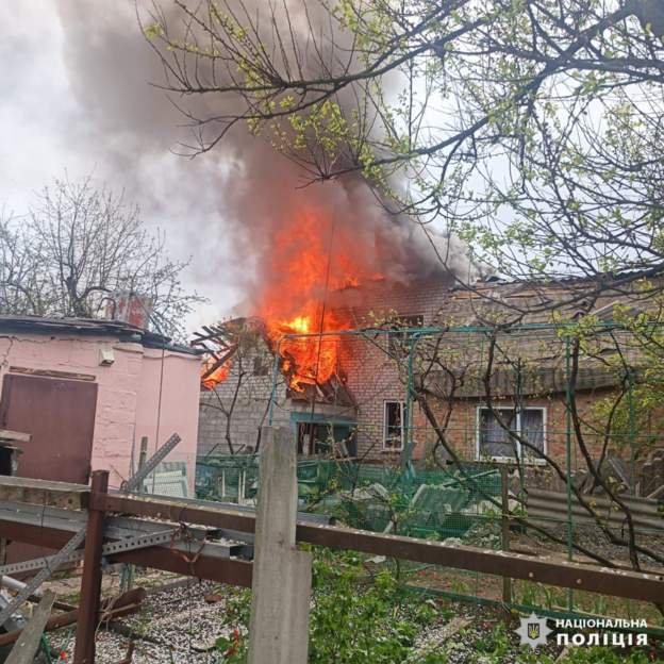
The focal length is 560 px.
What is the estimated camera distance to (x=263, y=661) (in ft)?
6.70

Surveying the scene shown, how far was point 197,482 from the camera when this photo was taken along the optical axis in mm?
11391

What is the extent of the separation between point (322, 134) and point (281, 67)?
2.15m

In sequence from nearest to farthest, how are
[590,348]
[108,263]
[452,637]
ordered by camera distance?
[452,637], [590,348], [108,263]

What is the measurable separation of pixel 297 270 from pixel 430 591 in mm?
8477

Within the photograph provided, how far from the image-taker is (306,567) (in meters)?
2.09

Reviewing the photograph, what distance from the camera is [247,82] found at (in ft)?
13.6

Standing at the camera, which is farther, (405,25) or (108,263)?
(108,263)

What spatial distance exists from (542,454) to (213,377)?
422 inches

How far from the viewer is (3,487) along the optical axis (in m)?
2.68

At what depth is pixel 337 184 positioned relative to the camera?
12.5 meters

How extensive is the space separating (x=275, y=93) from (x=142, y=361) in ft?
17.5

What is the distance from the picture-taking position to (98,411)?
7.86 meters

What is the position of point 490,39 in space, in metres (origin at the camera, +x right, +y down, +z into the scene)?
(1.07, -1.97, 3.75)

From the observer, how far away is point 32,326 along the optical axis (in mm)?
7523

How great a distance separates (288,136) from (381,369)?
1109 cm

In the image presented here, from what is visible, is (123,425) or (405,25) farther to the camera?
(123,425)

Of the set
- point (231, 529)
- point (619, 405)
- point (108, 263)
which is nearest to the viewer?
point (231, 529)

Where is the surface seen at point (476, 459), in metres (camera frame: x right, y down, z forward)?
(2.87, 2.53, 11.06)

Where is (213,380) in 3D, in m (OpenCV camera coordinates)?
(-3.19, 1.30, 14.94)

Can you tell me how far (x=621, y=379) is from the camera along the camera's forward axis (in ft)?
20.4

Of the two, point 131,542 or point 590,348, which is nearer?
point 131,542

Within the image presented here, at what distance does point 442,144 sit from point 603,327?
2.35m
